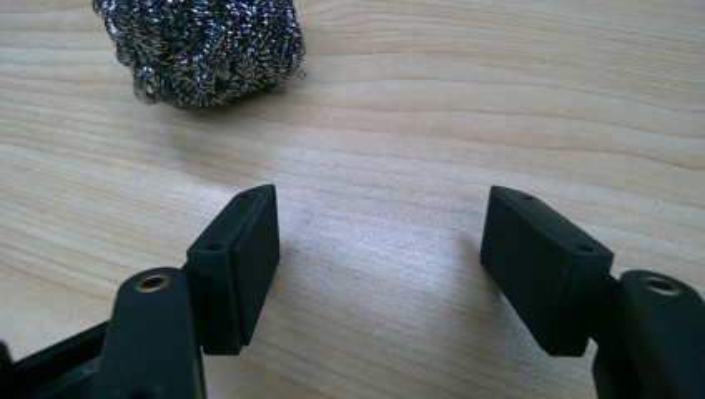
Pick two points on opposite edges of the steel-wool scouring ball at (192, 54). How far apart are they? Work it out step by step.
Actual span ≈ 5.6 cm
Edges: (117, 54), (303, 54)
Apparent span = 303 - 117 = 186 px
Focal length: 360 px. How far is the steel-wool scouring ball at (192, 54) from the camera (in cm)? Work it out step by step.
Distance from the camera = focal length × actual span / apparent span = 360 × 5.6 / 186 = 10.8 cm
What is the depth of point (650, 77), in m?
0.147
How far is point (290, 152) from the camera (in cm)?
12.7
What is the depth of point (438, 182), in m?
0.121
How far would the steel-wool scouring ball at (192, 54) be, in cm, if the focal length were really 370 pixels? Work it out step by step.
Distance from the camera = focal length × actual span / apparent span = 370 × 5.6 / 186 = 11.1 cm
